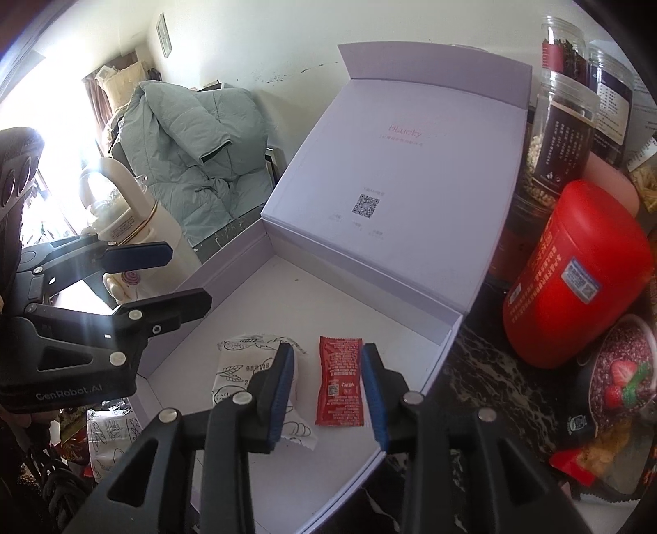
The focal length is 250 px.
Q: I want to know how far the point at [536, 361] is from the camera.
[1] 268 millimeters
[2] 164 millimeters
[3] 721 millimeters
[4] 440 millimeters
A: 2
Q: How long would a straight line from the point at [493, 415] to the point at [513, 357] be?
[1] 108 millimeters
[2] 181 millimeters
A: 2
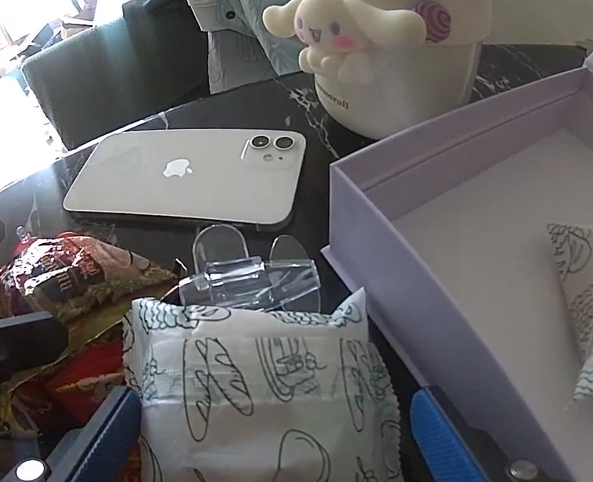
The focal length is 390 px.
Q: I want to know how far the point at [124, 105] is from the camera.
[1] 624 millimeters
[2] 925 millimeters
A: 2
Q: How long would a straight line from the point at [207, 233] to the point at [208, 287] be?
[1] 87 millimeters
[2] 39 millimeters
A: 2
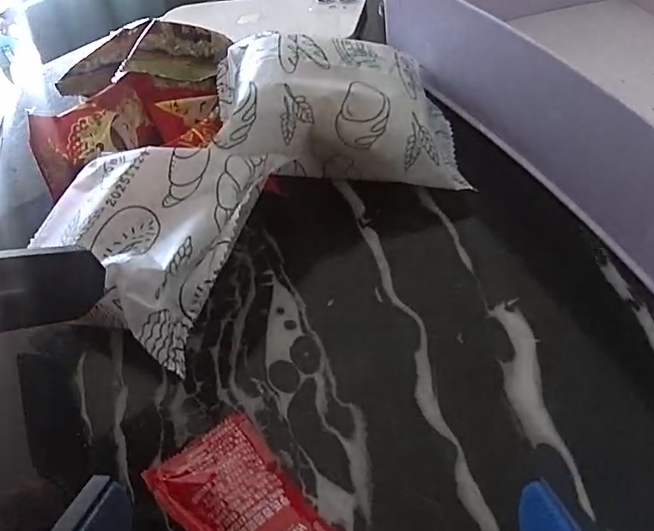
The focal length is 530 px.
Q: I want to know how far the point at [167, 207] is from the camera.
[1] 306 millimeters
[2] 97 millimeters
[3] 173 millimeters
[4] 55 millimeters
A: 3
Q: How long would a straight line from the point at [167, 207] to the point at [275, 69] be?
[1] 31 millimeters
[2] 46 millimeters
[3] 67 millimeters
[4] 21 millimeters
A: 3
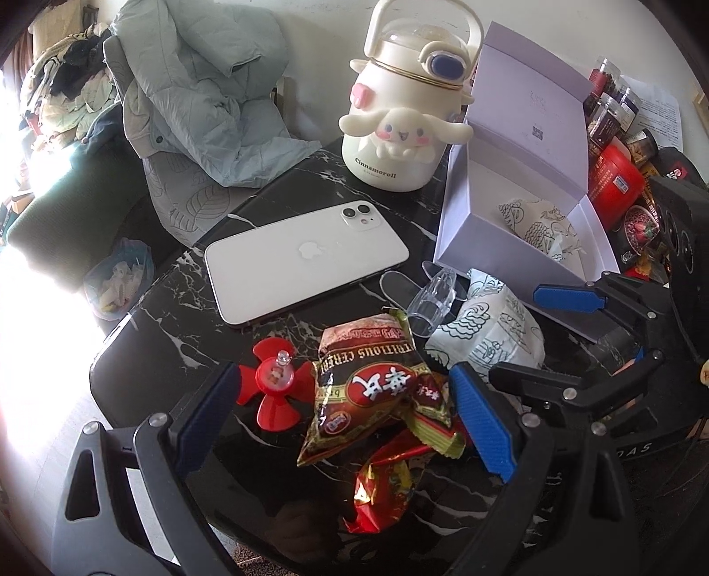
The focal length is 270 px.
Q: I want to know how far the point at [441, 169] is from the camera.
[1] 1037 millimeters
[2] 304 millimeters
[3] 561 millimeters
[4] 1915 millimeters
A: 2
Q: How long would a straight line from the point at [421, 392] to the point at [447, 383] be? No need to be exact.
A: 15 millimeters
